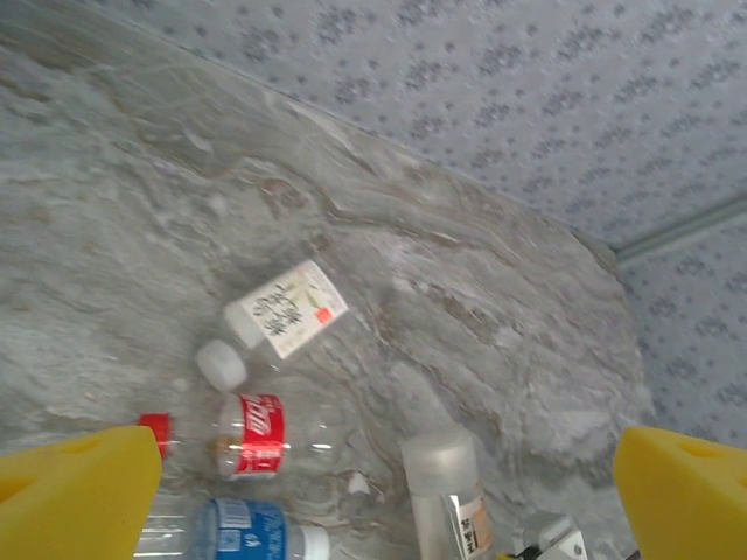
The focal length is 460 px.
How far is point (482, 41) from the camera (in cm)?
49.5
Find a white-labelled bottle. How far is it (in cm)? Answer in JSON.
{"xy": [286, 317], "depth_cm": 37.4}
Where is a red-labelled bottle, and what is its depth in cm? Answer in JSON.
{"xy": [251, 435], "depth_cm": 31.5}
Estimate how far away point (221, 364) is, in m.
0.34
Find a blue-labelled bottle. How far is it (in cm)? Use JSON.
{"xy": [251, 531], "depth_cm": 29.3}
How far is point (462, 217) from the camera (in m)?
0.64
